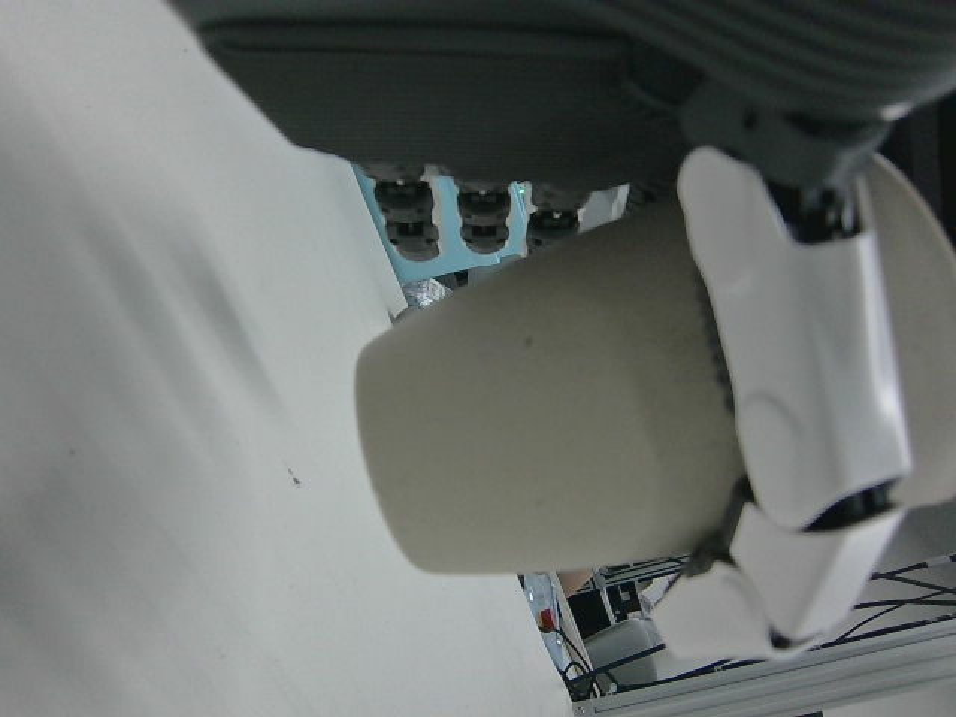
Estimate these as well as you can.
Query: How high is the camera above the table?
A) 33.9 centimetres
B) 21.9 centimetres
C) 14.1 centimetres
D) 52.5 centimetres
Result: C) 14.1 centimetres
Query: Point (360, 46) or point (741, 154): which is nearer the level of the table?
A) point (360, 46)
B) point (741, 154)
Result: A) point (360, 46)
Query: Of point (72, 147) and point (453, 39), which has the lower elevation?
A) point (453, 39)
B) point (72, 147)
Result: B) point (72, 147)
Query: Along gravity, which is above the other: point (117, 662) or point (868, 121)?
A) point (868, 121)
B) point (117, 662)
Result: A) point (868, 121)
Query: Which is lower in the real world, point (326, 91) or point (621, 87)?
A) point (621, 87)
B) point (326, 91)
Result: B) point (326, 91)
